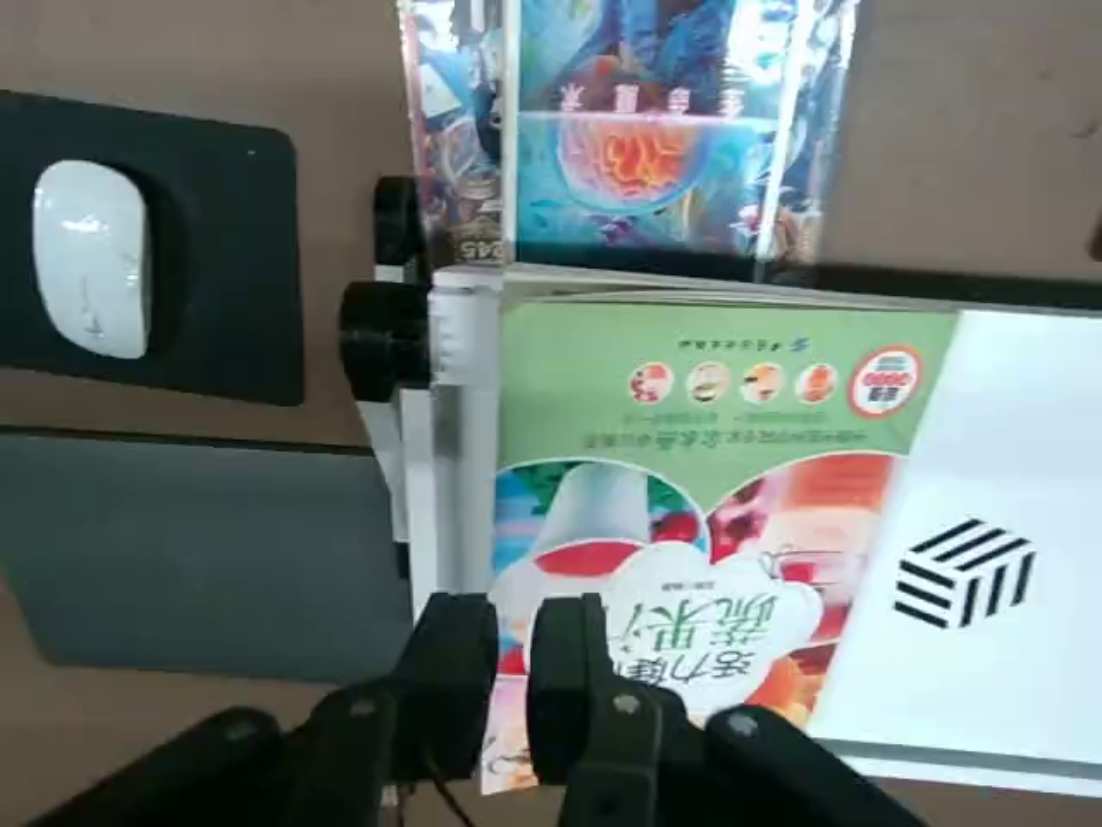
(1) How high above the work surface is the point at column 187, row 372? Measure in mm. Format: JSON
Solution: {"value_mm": 0}
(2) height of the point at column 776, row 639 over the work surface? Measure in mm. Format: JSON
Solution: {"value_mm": 135}
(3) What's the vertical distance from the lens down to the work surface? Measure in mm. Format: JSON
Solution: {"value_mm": 371}
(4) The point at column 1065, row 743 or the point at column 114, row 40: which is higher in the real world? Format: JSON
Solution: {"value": "point at column 1065, row 743"}
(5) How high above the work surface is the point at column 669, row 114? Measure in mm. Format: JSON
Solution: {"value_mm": 22}
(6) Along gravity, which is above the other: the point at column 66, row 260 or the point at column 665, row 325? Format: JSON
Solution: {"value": "point at column 665, row 325"}
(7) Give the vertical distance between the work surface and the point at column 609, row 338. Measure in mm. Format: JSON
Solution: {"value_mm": 161}
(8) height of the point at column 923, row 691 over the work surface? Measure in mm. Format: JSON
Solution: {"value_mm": 113}
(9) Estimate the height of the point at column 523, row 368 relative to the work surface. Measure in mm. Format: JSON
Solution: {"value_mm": 166}
